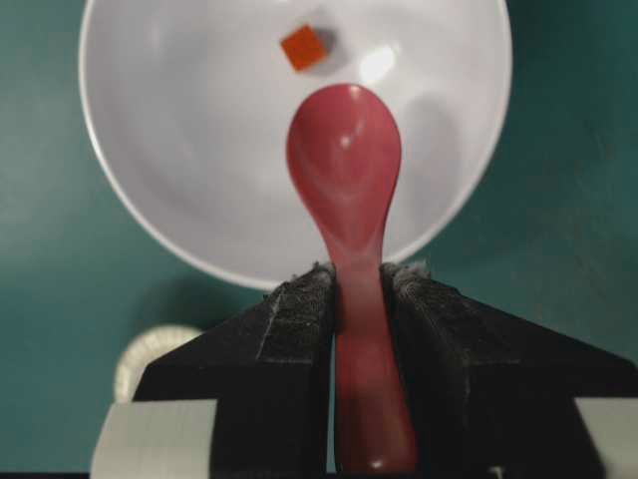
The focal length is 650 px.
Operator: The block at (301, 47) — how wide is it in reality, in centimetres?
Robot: roughly 1.4 cm
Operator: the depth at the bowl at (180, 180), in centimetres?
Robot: The depth is 25.7 cm.
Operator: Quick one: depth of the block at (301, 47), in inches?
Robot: It's 10.3 in away.
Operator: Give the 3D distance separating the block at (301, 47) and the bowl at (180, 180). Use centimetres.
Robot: It's about 7.2 cm.
